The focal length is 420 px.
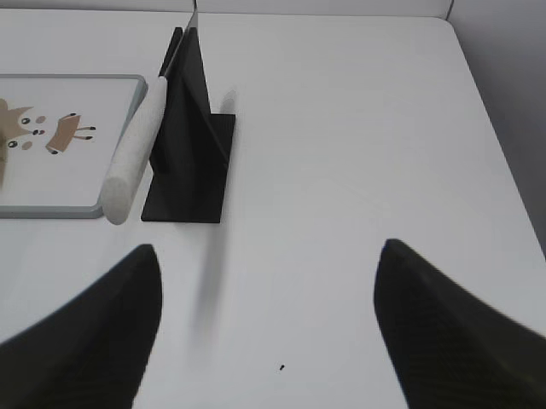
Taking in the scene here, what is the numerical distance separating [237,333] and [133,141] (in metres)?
0.18

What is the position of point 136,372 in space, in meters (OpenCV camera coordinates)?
(-0.033, 0.044, 0.101)

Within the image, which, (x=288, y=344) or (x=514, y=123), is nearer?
(x=288, y=344)

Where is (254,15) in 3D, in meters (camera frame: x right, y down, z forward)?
(-0.030, -0.263, 0.639)

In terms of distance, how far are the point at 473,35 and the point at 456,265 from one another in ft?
1.33

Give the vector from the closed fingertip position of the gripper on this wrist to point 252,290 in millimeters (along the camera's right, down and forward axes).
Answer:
(-18, 63, 246)

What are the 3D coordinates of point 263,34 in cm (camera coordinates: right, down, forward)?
(-1.6, -22.4, 60.9)

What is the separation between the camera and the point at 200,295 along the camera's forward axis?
36.5 cm

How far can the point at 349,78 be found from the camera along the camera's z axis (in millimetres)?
545

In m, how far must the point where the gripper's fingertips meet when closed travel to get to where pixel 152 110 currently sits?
0.22

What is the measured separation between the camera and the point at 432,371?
8.7cm

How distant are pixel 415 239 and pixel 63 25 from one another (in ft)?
1.88

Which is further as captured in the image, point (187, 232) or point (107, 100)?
point (107, 100)

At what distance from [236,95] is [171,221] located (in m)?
0.20

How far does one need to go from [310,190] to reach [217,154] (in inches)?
4.16

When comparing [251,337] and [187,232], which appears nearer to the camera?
[251,337]

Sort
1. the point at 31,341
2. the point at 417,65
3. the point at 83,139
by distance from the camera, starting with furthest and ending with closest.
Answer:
the point at 417,65, the point at 83,139, the point at 31,341

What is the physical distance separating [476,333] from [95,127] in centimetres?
48.6

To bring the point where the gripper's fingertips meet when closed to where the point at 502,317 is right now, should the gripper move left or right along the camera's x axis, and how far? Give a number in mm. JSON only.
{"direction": "right", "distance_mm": 45}

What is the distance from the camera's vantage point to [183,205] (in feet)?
1.28

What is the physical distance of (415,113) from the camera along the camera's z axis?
0.50 meters

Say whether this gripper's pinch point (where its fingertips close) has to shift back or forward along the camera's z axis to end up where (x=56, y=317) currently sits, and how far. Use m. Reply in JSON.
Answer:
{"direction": "back", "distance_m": 0.039}

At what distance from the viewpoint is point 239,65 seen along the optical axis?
56.5 centimetres

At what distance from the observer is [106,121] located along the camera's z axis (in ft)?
1.61

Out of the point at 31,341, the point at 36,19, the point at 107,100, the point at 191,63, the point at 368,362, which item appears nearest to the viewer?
the point at 31,341

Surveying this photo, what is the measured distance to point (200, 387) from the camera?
1.050 ft

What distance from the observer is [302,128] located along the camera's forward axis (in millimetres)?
489
